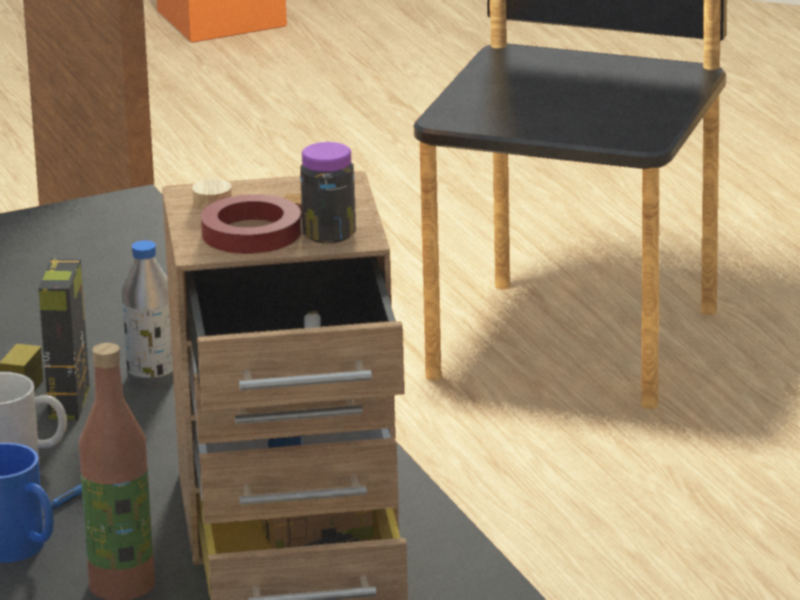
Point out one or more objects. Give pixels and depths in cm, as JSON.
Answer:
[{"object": "bottle", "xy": [115, 488], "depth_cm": 396.5}, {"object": "jar", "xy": [327, 192], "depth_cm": 394.6}]

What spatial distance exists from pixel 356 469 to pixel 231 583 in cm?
19.1

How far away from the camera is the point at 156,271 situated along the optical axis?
4.472 meters

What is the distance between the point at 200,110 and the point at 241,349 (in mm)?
3346

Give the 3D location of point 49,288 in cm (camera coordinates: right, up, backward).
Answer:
(-43.5, 1.4, -436.7)

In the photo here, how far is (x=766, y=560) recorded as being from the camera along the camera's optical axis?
536.5cm

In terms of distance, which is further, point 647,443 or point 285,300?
point 647,443

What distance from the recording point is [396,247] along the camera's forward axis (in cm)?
645.8

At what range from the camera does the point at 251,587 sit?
3940 millimetres

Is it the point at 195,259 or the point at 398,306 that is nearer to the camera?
the point at 195,259

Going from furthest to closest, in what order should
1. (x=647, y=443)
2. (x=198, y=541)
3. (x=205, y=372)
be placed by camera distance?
(x=647, y=443), (x=198, y=541), (x=205, y=372)

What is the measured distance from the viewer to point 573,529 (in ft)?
17.944

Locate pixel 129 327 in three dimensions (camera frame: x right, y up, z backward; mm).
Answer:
(-345, -35, -4493)

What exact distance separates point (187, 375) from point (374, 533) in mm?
316

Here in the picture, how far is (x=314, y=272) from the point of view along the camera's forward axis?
158.09 inches

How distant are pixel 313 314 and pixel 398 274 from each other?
2.352m

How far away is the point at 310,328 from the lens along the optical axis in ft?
12.461

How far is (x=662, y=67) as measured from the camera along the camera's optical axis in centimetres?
598.1
